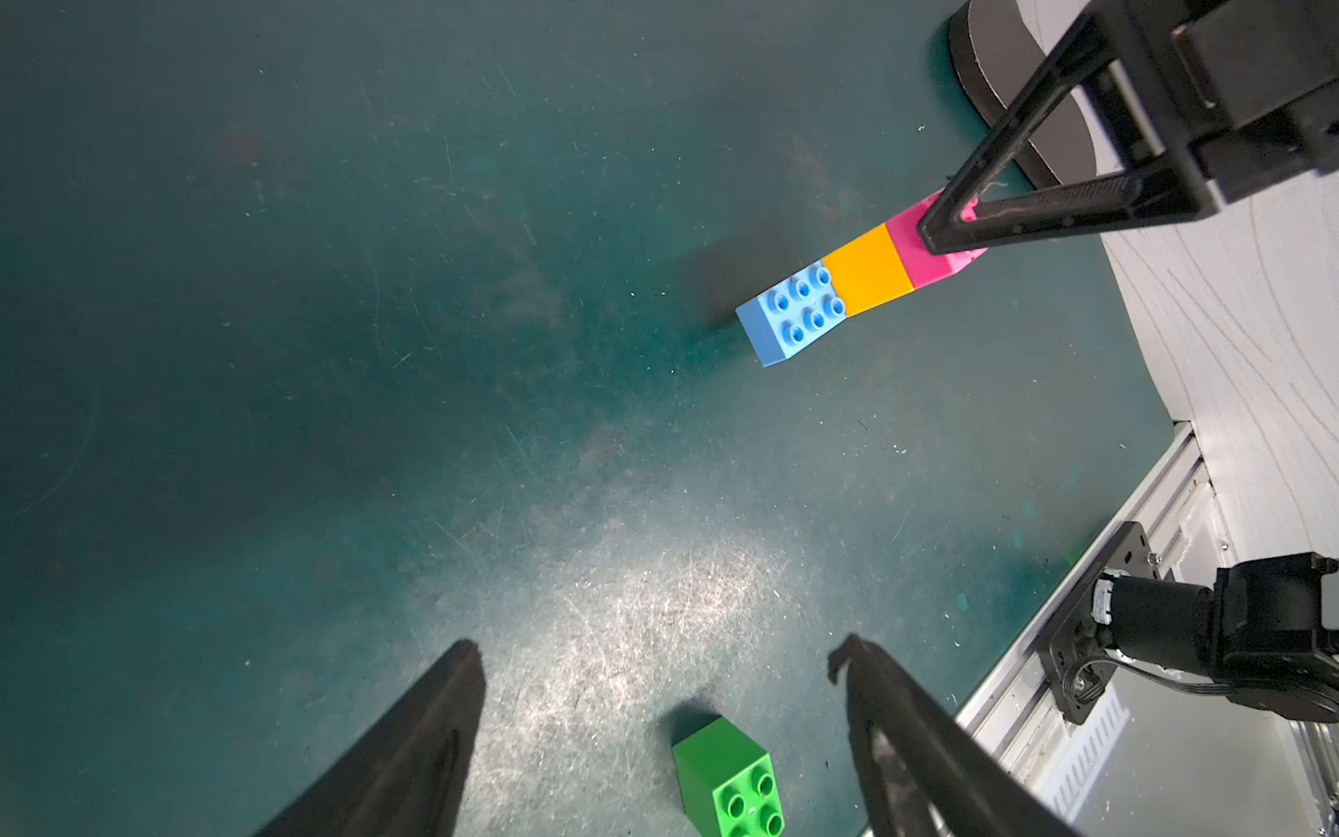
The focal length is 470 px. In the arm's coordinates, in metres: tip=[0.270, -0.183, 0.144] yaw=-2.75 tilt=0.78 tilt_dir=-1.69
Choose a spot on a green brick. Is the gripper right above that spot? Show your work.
Green brick: pixel (723, 777)
Spot straight below the gripper: (537, 582)
Gap right in the picture ≈ 0.076 m
Gap up in the picture ≈ -0.075 m
Picture right, in the arm's axes = (cos(yaw), sin(yaw)) = (cos(-2.75), sin(-2.75)) = (-0.924, -0.382)
Picture up, in the arm's axes = (-sin(yaw), cos(yaw)) = (0.382, -0.924)
Move = gap right × picture right + gap up × picture up = 0.076 × (-0.924, -0.382) + (-0.075) × (0.382, -0.924) = (-0.099, 0.040) m
Goal = tip + move = (0.270, -0.183) + (-0.099, 0.040) = (0.171, -0.143) m
Distance to move = √((-0.099)² + 0.040²) = 0.107 m
Lined up (within 0.02 m)? 0.107 ≥ 0.02, so no
